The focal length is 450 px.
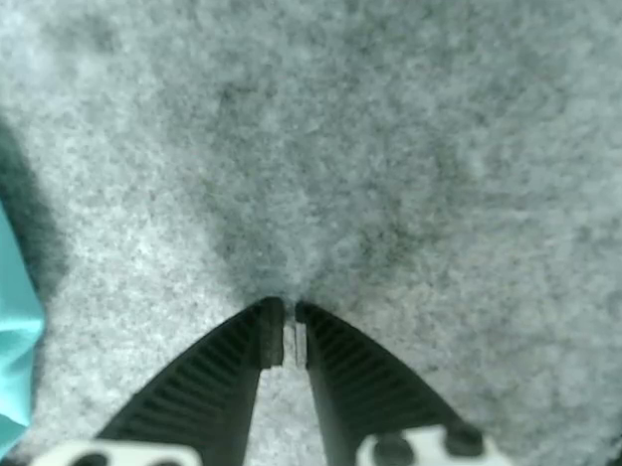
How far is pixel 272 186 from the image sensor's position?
0.440 feet

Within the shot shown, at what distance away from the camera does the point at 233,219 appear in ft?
0.450

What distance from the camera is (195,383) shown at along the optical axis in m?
0.097

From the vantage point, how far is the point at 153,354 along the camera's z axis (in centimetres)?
15.2

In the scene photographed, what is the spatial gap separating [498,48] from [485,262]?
6.2 cm

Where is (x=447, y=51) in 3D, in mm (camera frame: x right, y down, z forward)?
(36, -49, 123)

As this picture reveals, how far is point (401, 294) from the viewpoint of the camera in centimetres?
14.6

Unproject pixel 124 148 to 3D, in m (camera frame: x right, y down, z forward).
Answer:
(-0.053, -0.024, 0.129)

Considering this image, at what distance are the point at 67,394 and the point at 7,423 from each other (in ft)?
0.062

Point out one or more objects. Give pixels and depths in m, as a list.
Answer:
- teal shirt [13,321]: 0.120 m

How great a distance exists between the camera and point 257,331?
0.118 meters

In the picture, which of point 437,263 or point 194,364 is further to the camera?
point 437,263

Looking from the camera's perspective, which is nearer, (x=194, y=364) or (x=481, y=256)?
(x=194, y=364)

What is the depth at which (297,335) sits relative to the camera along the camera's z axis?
0.143 metres

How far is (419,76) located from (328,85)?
0.025m

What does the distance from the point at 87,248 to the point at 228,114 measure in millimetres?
61

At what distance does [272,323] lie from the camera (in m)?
0.124
